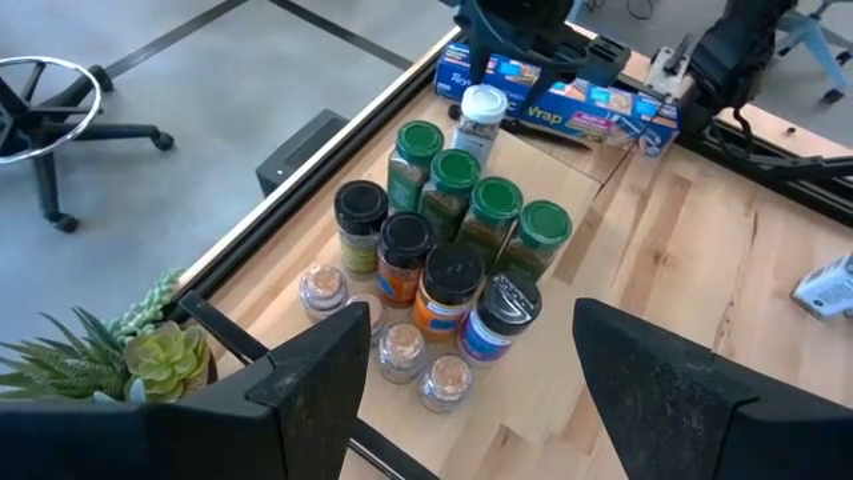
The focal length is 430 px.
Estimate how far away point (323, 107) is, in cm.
171.6
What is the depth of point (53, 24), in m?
1.764
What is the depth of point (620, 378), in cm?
8.4
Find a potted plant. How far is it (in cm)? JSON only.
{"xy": [137, 360], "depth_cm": 33.4}
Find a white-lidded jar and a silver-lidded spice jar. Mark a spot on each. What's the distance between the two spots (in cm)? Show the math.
White-lidded jar: at (484, 99), depth ≈ 43.0 cm
Silver-lidded spice jar: at (448, 375), depth ≈ 33.5 cm
Difference across the image ≈ 24.9 cm
Depth difference = 43.0 - 33.5 = 9.5 cm
Distance = √(difference across the image² + depth difference²) = √(24.9² + 9.5²) = 26.7 cm
